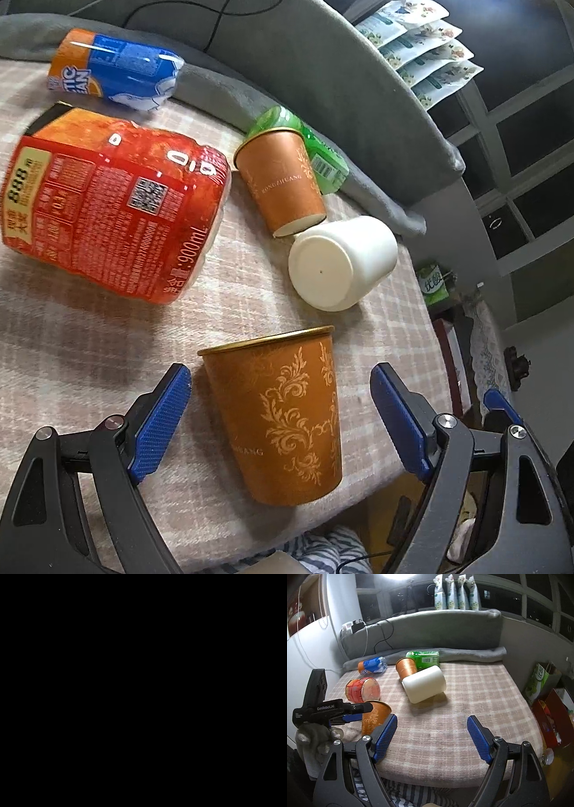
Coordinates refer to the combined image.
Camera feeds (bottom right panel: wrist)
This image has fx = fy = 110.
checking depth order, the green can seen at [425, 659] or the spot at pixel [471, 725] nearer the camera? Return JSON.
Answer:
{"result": "spot at pixel [471, 725]"}
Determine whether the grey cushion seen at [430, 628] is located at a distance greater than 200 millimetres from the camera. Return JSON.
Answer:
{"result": true}
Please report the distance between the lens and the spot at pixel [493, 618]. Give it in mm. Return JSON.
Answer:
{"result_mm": 319}
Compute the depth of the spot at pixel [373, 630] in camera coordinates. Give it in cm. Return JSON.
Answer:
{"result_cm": 41.3}
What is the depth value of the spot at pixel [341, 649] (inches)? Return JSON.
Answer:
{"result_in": 19.3}
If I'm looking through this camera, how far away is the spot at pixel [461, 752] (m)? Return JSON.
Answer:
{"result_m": 0.176}
